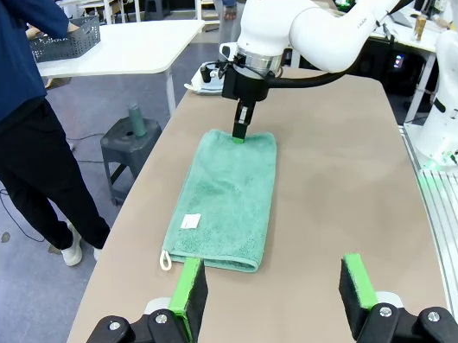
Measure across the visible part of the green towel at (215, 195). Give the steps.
Real size ≈ 16.8 cm
Endpoints: (182, 190), (270, 204)
Size in the image = √((270 - 182)² + (204 - 190)²) = 89 px
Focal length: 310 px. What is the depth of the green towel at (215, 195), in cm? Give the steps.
Depth = focal length × real size / size in the image = 310 × 16.8 / 89 = 58.5 cm
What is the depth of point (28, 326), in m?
1.085
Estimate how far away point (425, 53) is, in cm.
190.4
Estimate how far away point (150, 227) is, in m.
0.526
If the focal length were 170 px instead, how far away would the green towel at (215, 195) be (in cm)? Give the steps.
Depth = focal length × real size / size in the image = 170 × 16.8 / 89 = 32.1 cm
